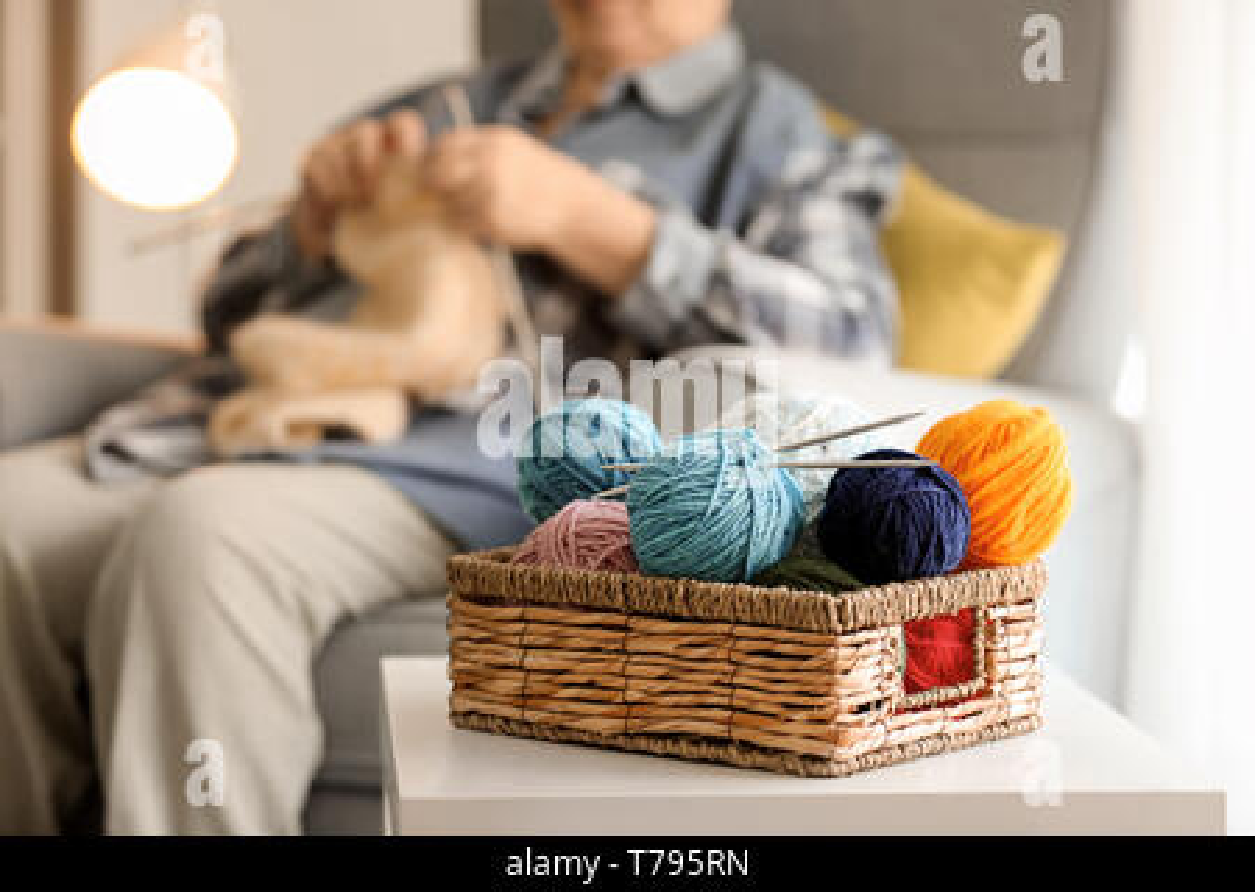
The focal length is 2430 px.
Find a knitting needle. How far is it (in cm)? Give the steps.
Pixel: (787, 466)
Edge pixels: (595, 494), (930, 461)
Size in the image = √((930 − 595)² + (494 − 461)²) = 337 px
True size ≈ 21.4 cm
Distance = focal length × true size ÷ size in the image = 2430 × 21.4 ÷ 337 = 154.3 cm
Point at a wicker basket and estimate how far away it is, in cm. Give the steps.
Pixel: (734, 667)
Edge pixels: (450, 650), (1036, 678)
Size in the image = √((1036 − 450)² + (678 − 650)²) = 587 px
True size ≈ 37.9 cm
Distance = focal length × true size ÷ size in the image = 2430 × 37.9 ÷ 587 = 156.9 cm
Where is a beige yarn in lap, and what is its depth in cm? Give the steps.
Pixel: (380, 335)
Edge pixels: (221, 455), (469, 238)
Size in the image = √((469 − 221)² + (455 − 238)²) = 330 px
True size ≈ 31.4 cm
Distance = focal length × true size ÷ size in the image = 2430 × 31.4 ÷ 330 = 231.2 cm
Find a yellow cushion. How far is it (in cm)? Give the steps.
Pixel: (963, 277)
Edge pixels: (829, 110), (1008, 360)
Size in the image = √((1008 − 829)² + (360 − 110)²) = 307 px
True size ≈ 30.6 cm
Distance = focal length × true size ÷ size in the image = 2430 × 30.6 ÷ 307 = 242.2 cm
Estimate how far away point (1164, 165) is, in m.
2.195
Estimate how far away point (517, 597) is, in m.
1.603
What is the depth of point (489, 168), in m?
2.256
